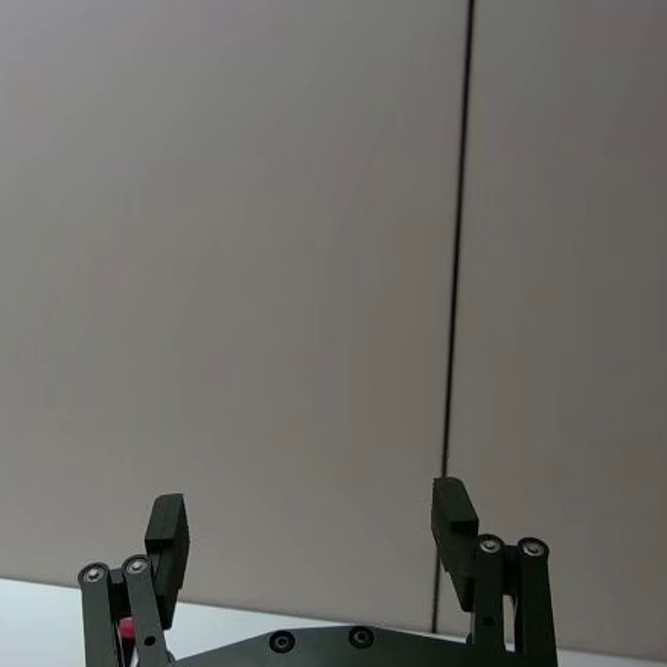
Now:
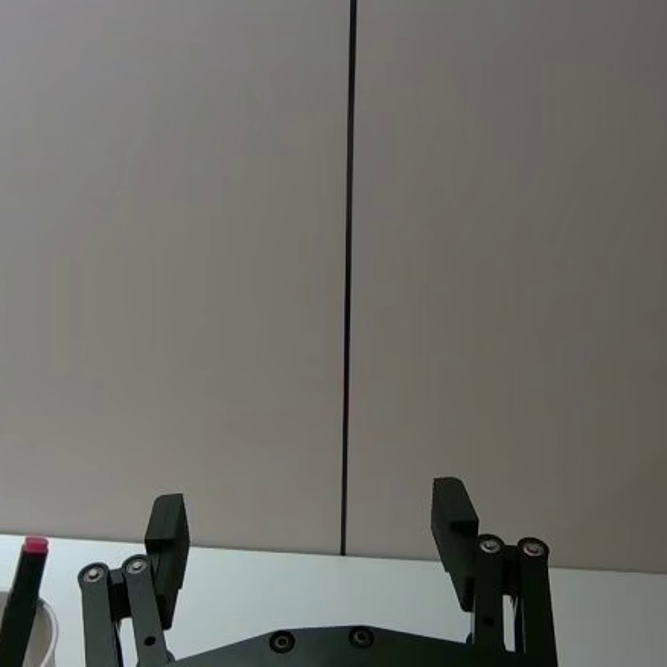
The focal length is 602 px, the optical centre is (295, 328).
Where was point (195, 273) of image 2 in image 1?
[292, 338]
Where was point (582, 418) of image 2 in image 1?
out of view
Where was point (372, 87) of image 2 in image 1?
[488, 151]
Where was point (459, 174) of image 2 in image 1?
[581, 241]
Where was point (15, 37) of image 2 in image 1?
[123, 104]
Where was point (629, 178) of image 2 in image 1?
out of view
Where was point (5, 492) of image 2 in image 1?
[86, 551]
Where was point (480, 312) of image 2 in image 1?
[600, 388]
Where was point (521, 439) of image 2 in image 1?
[643, 526]
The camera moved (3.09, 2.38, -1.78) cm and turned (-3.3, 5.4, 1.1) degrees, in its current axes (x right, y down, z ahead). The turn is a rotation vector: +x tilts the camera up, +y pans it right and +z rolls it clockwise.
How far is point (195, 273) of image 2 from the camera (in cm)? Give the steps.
Match in image 1: (292, 338)
Lens distortion: small
Corrected for the turn = (292, 338) rotated by (3.3, -5.4, -1.1) degrees = (235, 304)
Shift in x = 235 - 195 = 40 px
Pixels from centre = 235 - 295 = -60 px
Depth = (focal length · move right - pixels from centre · move ahead) / shift = (602 · 3.09 - (-60) · (-1.78)) / 40 = (1860.18 - 106.8) / 40 = 1753.38 / 40 = 43.8 cm
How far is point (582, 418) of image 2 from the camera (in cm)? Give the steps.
Match in image 1: out of view, so can't triangulate
Estimated depth ≈ 45.3 cm
